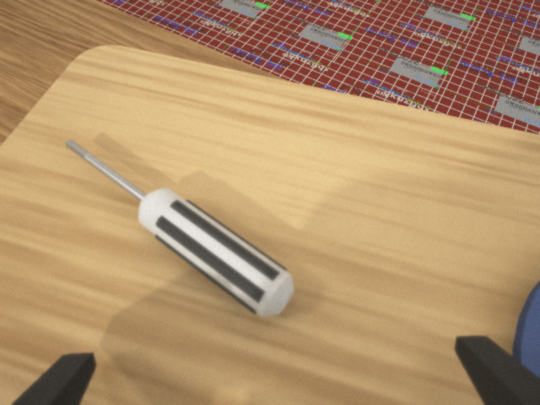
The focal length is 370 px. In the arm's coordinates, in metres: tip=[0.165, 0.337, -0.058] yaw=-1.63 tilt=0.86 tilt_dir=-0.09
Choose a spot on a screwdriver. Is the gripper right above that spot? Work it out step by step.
Screwdriver: at (207, 245)
Going straight down, the gripper lands at: (274, 355)
Offset right in the image ≈ -0.018 m
Offset up in the image ≈ 0.027 m
Image right, in the arm's axes = (cos(yaw), sin(yaw)) = (cos(-1.63), sin(-1.63)) = (-0.059, -0.998)
Image up, in the arm's axes = (-sin(yaw), cos(yaw)) = (0.998, -0.059)
Move = offset right × image right + offset up × image up = -0.018 × (-0.059, -0.998) + 0.027 × (0.998, -0.059) = (0.028, 0.016) m
New position = tip + move = (0.165, 0.337) + (0.028, 0.016) = (0.193, 0.353) m
Length of the move = √(0.028² + 0.016²) = 0.032 m
Lined up (within 0.02 m)? 0.032 ≥ 0.02, so no
